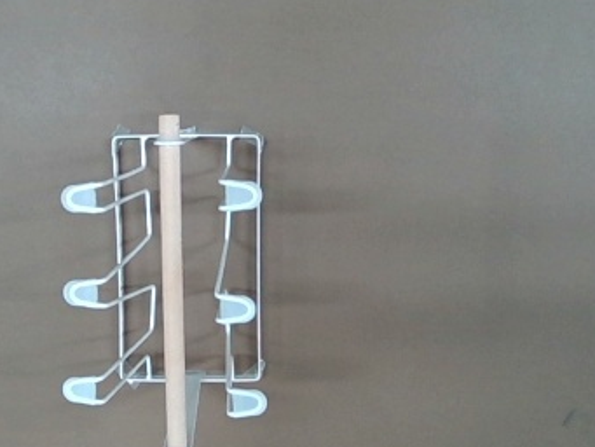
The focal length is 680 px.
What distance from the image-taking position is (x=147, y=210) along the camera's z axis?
23.91 inches

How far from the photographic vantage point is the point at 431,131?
0.63 m

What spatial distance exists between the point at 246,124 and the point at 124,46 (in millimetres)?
129

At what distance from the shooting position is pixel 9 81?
586 mm

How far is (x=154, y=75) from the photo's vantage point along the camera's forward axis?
0.60 meters

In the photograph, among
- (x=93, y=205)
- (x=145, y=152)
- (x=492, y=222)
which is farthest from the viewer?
(x=492, y=222)

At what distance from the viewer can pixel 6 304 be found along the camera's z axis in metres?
0.61

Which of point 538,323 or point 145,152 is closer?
point 145,152

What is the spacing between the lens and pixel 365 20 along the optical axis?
0.61 metres

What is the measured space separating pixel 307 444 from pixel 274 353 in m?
0.10

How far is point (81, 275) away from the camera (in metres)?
0.61

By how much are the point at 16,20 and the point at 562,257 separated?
540 millimetres

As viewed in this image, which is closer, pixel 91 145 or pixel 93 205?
pixel 93 205

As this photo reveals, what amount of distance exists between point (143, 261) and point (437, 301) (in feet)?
0.90

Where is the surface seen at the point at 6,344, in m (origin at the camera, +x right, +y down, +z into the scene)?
(-0.279, 0.116, 0.617)

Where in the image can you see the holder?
(194,404)

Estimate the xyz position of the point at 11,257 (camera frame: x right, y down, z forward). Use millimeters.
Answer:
(-268, 32, 606)

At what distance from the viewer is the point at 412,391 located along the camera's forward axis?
2.157 ft
